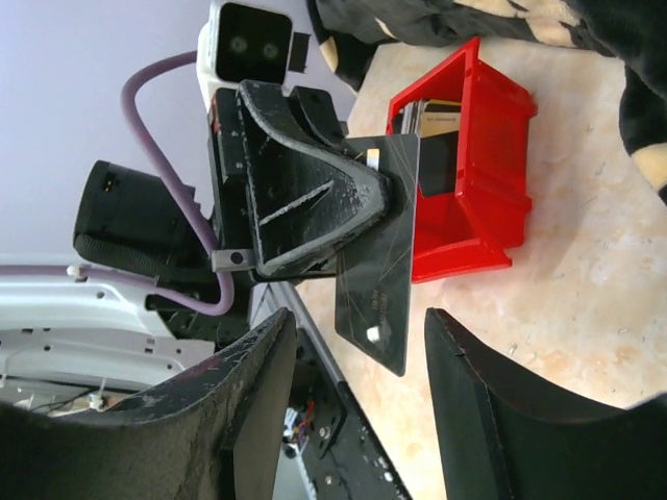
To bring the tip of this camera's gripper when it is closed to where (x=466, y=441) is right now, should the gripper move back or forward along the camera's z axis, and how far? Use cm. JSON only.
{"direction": "back", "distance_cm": 5.9}

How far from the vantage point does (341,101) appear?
774 millimetres

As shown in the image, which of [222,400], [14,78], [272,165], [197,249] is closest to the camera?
[222,400]

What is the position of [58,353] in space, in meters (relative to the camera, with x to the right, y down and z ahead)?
(-0.259, 0.098, 0.447)

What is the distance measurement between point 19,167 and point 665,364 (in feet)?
2.58

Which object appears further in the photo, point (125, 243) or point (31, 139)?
point (31, 139)

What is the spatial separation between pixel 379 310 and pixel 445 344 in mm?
60

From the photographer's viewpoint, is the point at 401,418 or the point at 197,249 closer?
the point at 197,249

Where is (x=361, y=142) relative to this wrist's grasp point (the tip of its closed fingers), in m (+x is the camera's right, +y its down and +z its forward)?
(0.001, -0.064, 0.029)

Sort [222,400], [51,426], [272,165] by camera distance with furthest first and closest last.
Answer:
[272,165]
[222,400]
[51,426]

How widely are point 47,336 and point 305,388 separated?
28.0 cm

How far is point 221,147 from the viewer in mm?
228

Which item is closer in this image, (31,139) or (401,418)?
(401,418)

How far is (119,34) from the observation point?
65.3 centimetres

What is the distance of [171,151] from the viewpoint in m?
0.73

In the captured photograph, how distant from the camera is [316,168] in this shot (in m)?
0.20

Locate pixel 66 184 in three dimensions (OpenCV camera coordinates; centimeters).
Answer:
(-39.3, -9.6, 70.0)

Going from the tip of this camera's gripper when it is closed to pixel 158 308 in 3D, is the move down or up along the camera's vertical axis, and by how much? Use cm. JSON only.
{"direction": "down", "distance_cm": 2.2}

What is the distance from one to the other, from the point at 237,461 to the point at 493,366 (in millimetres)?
53

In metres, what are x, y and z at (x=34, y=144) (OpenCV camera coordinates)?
(-0.419, -0.149, 0.670)

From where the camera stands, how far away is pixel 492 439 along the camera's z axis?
0.231ft

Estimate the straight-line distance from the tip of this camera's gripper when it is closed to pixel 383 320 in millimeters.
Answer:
22

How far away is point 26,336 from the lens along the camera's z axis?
1.399ft

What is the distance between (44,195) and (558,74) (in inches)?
27.55

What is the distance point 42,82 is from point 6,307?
0.42m

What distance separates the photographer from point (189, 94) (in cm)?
70.6

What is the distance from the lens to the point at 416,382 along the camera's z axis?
42.0cm
